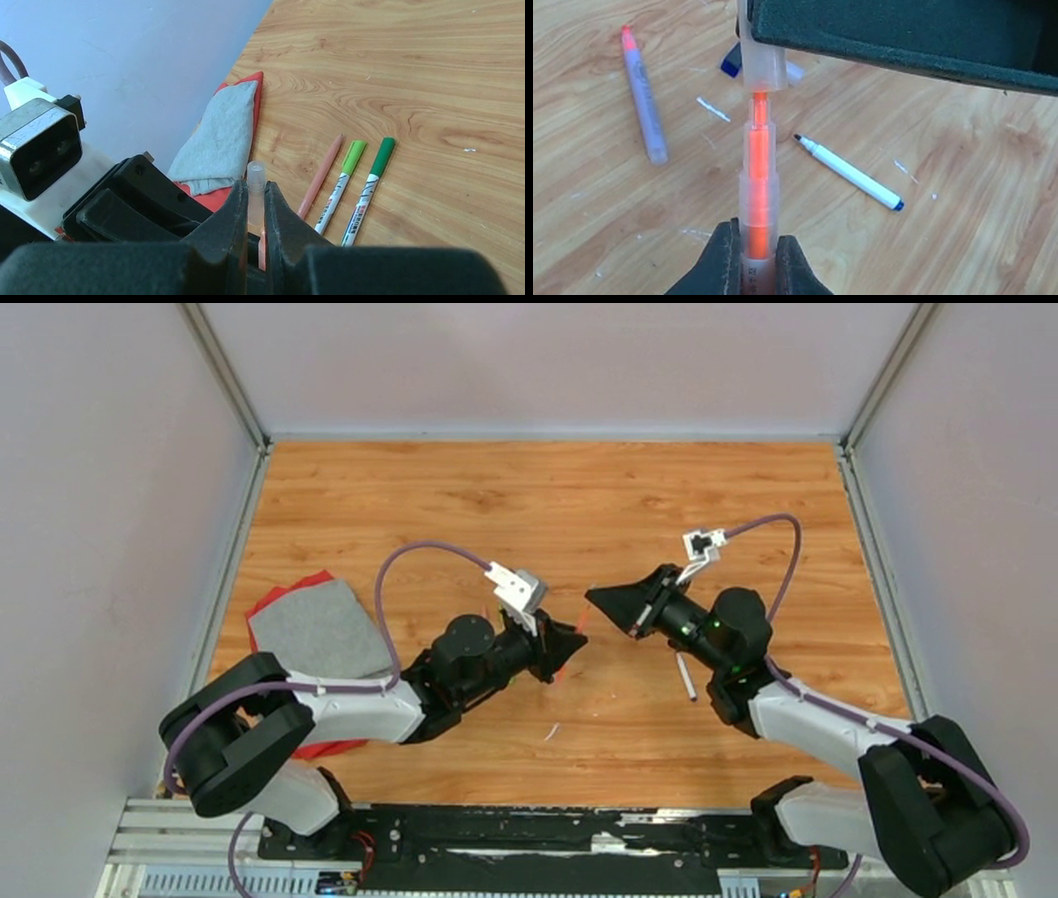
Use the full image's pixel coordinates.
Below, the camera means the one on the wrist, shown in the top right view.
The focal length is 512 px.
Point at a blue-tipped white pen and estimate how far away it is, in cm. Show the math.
Position in the image: (849, 171)
Edges: (794, 136), (903, 208)
Apparent span = √((903 − 794)² + (208 − 136)²) = 131 px
True span ≈ 8.8 cm
Distance from the camera = focal length × true span / apparent span = 512 × 8.8 / 131 = 34.4 cm
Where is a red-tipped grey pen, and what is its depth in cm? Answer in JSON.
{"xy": [641, 100], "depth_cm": 30.9}
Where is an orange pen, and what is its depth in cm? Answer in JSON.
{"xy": [759, 187], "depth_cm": 12.5}
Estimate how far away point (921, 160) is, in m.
0.386
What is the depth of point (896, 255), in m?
0.332
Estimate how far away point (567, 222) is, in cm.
26.5
